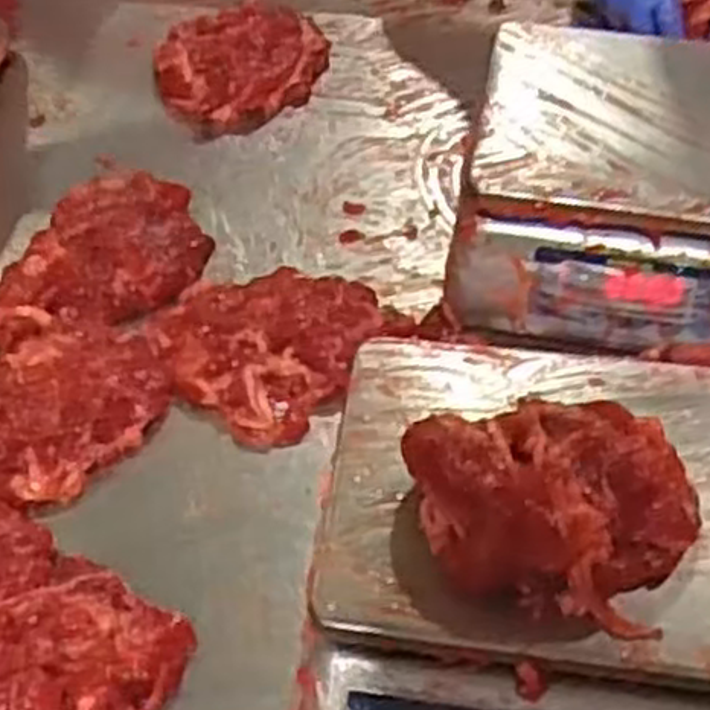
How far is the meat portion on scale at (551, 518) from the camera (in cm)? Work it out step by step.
Opposite edges: (418, 518), (701, 518)
Real span: about 13.5 cm
Span in pixels = 701 - 418 = 283 px
Focal length: about 1130 px
Distance = focal length * real span / span in pixels = 1130 * 13.5 / 283 = 53.9 cm
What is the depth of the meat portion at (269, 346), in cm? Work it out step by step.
Opposite edges: (155, 322), (385, 322)
Real span: about 15.9 cm
Span in pixels = 385 - 155 = 230 px
Distance = focal length * real span / span in pixels = 1130 * 15.9 / 230 = 78.1 cm
